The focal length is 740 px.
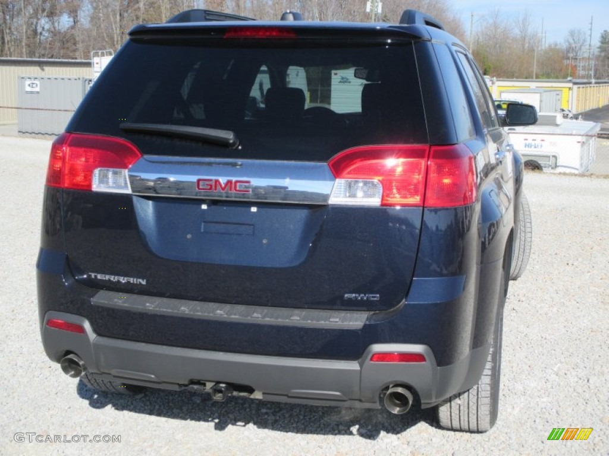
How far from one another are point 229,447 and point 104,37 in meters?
56.9

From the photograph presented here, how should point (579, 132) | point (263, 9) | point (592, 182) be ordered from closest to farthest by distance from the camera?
point (592, 182)
point (579, 132)
point (263, 9)

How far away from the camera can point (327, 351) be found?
282 centimetres

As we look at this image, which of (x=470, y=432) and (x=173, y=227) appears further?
(x=470, y=432)

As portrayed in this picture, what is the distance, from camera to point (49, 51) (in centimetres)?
6253

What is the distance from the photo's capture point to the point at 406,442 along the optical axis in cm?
358

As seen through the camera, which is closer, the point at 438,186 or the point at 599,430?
the point at 438,186

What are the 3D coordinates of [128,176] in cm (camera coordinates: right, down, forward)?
(-71, -21, 299)

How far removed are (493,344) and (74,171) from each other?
6.74ft

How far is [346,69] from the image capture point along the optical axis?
310cm

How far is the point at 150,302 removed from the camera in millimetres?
2996

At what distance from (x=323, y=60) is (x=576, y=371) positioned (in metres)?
2.65

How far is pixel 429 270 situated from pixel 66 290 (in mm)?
1518

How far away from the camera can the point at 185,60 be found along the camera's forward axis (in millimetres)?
3197

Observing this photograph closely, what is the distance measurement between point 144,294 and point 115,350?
10.2 inches

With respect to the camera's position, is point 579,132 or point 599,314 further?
point 579,132

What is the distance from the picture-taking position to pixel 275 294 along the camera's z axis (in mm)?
2871

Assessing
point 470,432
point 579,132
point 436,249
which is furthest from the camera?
point 579,132

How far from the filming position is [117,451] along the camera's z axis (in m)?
3.48

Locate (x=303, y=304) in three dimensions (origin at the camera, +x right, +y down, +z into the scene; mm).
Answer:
(-3, 298, 2859)

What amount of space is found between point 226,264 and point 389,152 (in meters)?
0.77

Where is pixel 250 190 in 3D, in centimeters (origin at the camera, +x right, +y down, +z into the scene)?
(-21, -15, 284)

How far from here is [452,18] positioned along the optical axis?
65.1 meters
